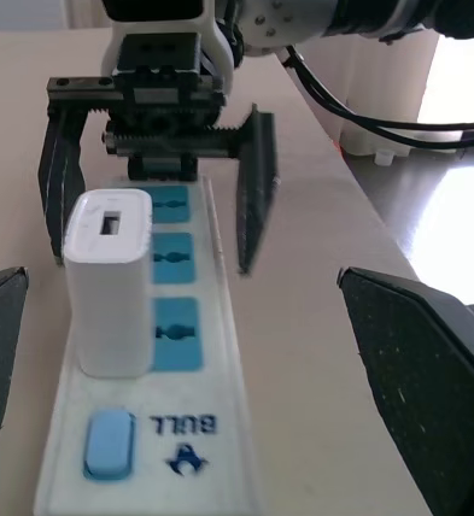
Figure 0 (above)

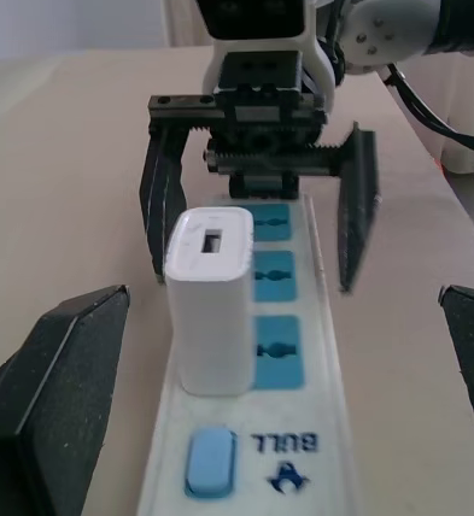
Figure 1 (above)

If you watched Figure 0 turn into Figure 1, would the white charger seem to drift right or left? Right
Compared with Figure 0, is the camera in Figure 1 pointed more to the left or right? Left
